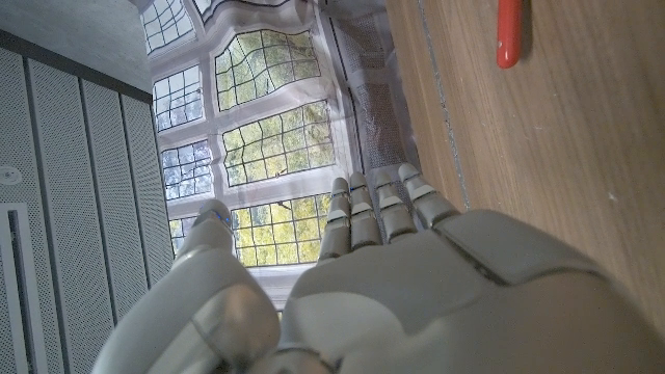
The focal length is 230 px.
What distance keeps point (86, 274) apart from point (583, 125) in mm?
1662

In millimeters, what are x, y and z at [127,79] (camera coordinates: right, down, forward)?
(-1254, -655, 1449)

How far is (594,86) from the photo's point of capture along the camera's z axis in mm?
129

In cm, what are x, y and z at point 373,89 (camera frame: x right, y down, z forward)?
(12.2, -25.1, 61.2)

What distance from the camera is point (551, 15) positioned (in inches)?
5.79

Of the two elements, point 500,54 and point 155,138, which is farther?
point 155,138

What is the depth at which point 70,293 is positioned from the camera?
3.384 feet

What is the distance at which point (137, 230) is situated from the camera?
1365 mm

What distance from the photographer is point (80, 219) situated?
1.121 m

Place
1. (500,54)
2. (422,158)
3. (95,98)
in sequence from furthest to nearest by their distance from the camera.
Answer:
(95,98)
(422,158)
(500,54)

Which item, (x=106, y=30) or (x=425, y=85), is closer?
(x=425, y=85)

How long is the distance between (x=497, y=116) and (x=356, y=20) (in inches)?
22.83

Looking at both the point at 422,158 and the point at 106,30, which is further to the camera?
the point at 106,30

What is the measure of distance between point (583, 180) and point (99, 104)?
1908 millimetres

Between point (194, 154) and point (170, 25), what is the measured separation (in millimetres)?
423

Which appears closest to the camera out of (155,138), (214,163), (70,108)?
(214,163)

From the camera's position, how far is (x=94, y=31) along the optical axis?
1.107 metres

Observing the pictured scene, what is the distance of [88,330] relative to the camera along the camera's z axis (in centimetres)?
106.2

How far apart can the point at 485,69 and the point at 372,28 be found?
520 millimetres

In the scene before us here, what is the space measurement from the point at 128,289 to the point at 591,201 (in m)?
1.727

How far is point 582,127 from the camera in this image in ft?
0.466

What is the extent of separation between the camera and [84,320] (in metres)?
1.058

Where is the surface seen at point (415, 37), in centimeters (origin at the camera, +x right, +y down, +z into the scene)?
(16.5, -26.9, 43.6)
